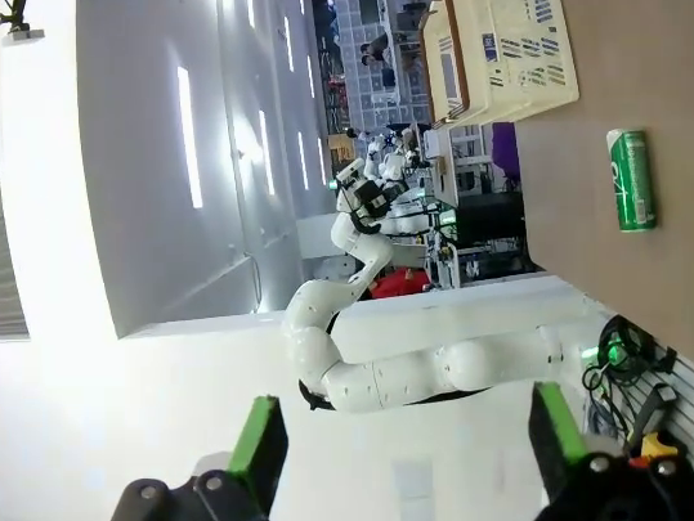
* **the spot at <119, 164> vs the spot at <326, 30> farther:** spot at <326, 30>
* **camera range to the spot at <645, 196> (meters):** 0.50
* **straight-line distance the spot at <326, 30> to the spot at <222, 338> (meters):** 5.62
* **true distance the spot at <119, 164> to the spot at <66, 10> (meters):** 0.89
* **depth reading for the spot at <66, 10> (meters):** 1.79
